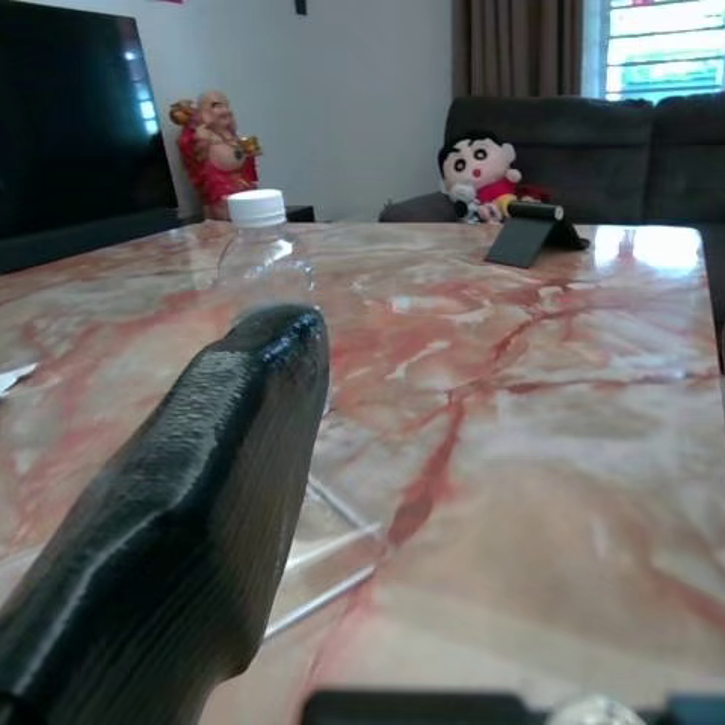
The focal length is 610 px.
the white lid width, estimated (mm): 19
the white lid overall length (mm): 27
the white lid distance to camera (mm): 319
